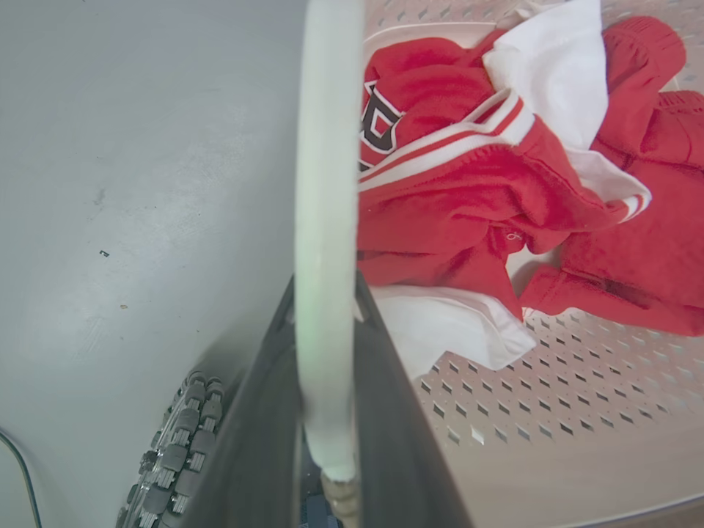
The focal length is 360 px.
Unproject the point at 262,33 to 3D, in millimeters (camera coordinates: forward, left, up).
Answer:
(400, 104, 270)

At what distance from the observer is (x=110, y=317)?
16.00 inches

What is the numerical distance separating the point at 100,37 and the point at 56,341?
1.145 feet

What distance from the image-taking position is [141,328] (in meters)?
0.411

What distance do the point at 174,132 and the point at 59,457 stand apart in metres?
0.383

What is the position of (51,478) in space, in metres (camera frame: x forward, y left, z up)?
(0.364, 0.324, -0.233)

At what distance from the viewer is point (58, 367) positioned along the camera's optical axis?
389mm

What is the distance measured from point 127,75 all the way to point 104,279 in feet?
0.774

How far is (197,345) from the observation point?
42.8 centimetres

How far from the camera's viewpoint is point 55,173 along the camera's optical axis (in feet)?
1.269

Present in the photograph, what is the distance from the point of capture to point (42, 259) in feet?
1.305

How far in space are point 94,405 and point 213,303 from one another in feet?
0.575

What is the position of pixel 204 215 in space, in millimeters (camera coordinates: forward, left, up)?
(410, 171, 57)

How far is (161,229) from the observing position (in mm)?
403

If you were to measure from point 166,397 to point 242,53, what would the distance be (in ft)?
1.385

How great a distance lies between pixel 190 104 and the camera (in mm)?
398

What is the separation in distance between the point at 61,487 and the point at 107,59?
0.472 meters

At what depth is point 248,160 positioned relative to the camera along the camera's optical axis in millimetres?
415
